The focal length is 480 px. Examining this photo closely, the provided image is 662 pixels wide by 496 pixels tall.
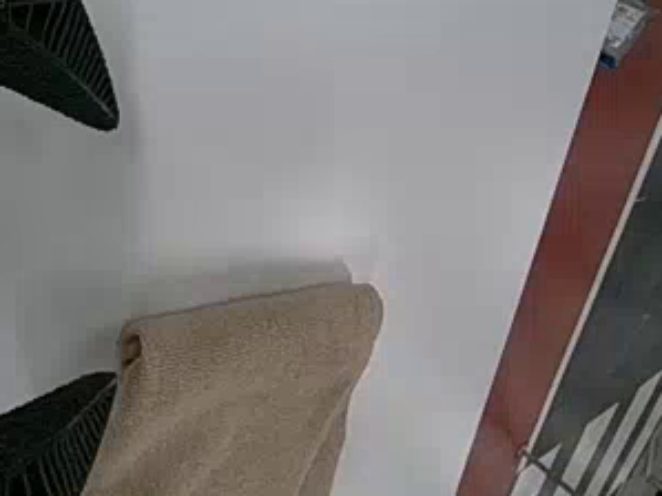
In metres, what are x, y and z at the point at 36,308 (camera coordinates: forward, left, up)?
(0.208, 0.133, -0.027)

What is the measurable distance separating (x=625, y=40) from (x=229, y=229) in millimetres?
1909

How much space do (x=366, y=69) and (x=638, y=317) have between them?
4.02 meters

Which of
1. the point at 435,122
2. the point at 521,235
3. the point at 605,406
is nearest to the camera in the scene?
the point at 435,122

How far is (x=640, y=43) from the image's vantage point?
2058mm

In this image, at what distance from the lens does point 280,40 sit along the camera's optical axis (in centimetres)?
22.4

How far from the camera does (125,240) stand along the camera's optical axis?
0.720 ft

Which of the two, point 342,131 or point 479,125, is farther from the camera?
point 479,125

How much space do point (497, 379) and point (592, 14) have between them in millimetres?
2470

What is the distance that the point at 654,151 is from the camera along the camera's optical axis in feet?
8.39

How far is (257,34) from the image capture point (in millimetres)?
216

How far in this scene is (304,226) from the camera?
28.0 cm

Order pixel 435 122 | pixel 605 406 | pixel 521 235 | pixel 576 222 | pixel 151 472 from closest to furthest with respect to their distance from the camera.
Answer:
pixel 151 472
pixel 435 122
pixel 521 235
pixel 576 222
pixel 605 406

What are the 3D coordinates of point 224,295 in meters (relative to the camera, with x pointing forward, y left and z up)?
(0.267, 0.060, -0.027)

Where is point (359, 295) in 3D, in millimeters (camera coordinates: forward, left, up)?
(300, -17, -30)

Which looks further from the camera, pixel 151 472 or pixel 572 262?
pixel 572 262

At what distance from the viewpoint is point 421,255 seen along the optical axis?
35.9cm

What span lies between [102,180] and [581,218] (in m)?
2.55

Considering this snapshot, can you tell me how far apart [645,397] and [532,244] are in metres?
5.31

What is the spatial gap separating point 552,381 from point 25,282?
334.1cm

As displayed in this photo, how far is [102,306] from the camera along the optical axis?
0.23m

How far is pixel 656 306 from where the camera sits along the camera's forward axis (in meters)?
3.71

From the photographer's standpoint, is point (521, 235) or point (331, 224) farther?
point (521, 235)
